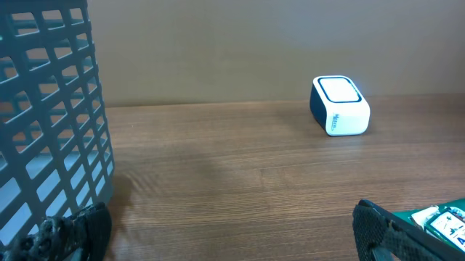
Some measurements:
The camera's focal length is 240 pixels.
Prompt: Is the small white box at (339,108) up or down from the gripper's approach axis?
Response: down

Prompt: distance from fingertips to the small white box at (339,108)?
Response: 41.3 cm

